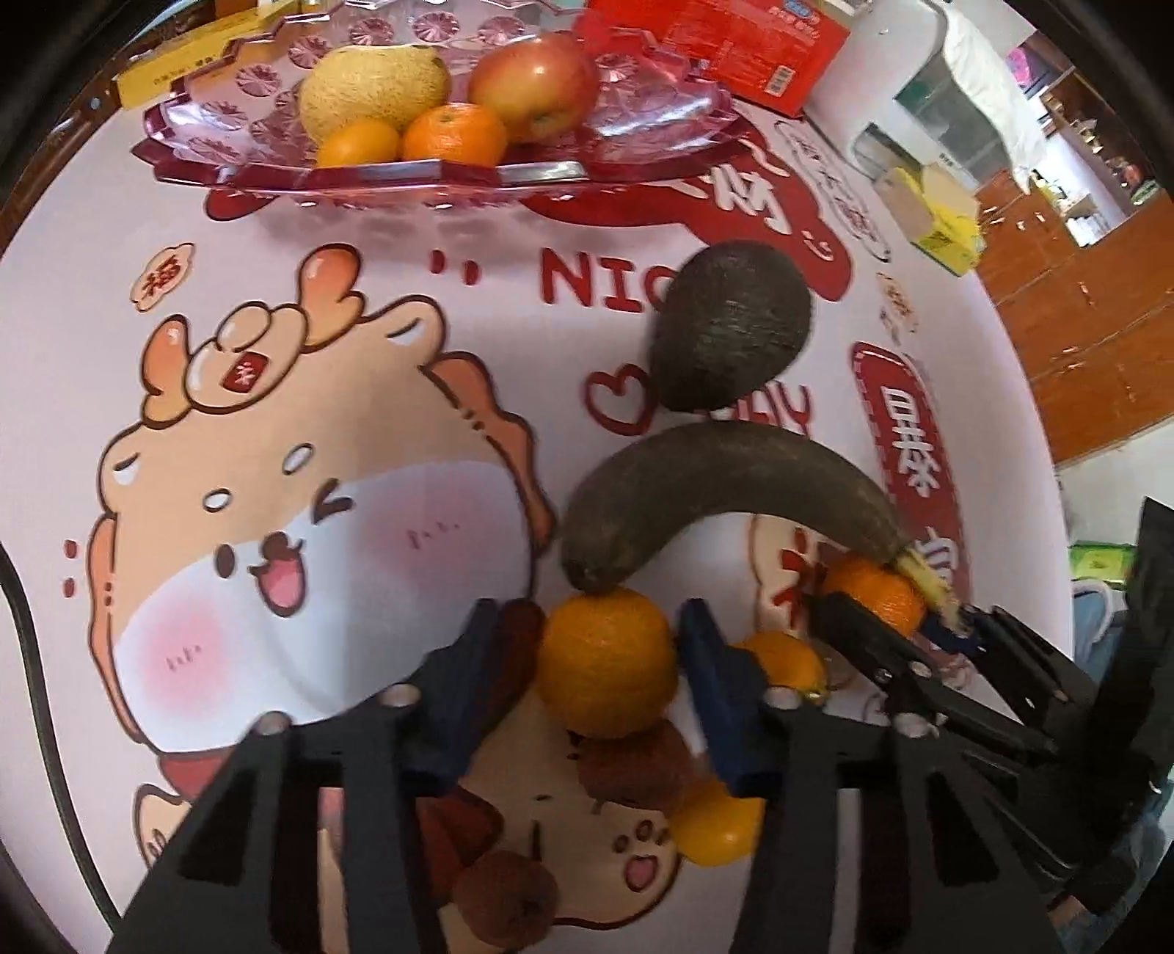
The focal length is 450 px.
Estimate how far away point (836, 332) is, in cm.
22.1
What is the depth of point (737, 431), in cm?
13.6
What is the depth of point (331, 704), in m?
0.106
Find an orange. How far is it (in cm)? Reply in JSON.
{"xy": [605, 677], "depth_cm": 9.9}
